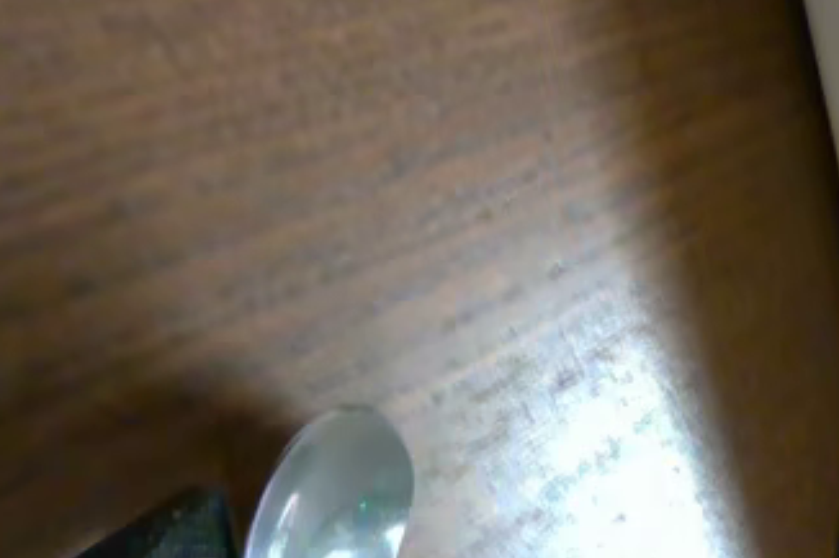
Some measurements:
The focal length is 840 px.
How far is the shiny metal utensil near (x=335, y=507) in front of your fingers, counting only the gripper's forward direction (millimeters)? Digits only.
14
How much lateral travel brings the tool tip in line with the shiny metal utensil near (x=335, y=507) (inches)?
1.0 left
